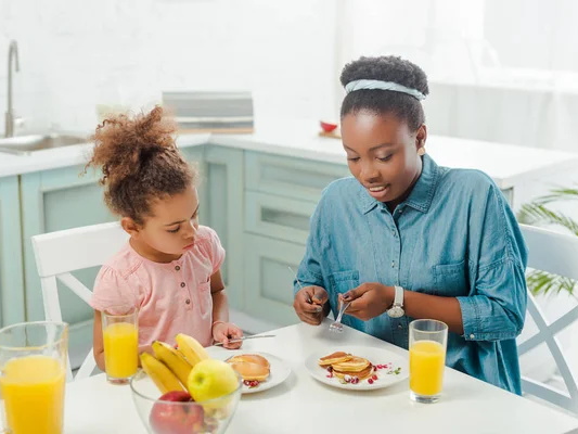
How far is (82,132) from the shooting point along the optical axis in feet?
11.1

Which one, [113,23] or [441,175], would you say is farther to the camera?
[113,23]

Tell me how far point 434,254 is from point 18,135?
2147mm

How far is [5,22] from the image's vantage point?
325 cm

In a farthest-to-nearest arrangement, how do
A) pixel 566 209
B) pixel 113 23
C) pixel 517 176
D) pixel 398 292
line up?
pixel 113 23 → pixel 566 209 → pixel 517 176 → pixel 398 292

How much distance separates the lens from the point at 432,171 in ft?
5.56

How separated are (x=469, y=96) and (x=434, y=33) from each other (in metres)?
0.35

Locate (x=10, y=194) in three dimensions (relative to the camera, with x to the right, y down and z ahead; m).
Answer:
(-0.87, -0.07, 2.67)

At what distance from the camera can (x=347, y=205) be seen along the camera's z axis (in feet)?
5.87

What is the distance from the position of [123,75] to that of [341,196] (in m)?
2.15

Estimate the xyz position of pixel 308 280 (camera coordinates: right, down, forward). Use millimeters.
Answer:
(41, 134, 1811)

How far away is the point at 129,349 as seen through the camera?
1.33m

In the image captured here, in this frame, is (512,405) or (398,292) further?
(398,292)

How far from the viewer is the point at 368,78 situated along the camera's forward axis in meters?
1.62

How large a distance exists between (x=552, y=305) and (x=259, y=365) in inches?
78.6

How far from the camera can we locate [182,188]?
1.60 m

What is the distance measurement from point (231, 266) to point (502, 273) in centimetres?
186

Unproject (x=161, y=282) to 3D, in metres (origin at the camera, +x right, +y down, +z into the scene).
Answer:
(-0.25, 0.13, 1.68)

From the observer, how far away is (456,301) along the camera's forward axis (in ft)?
5.22

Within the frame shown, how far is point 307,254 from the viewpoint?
184 cm

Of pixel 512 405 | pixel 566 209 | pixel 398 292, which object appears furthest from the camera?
pixel 566 209

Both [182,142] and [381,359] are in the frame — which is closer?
[381,359]

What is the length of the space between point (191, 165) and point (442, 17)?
8.77ft
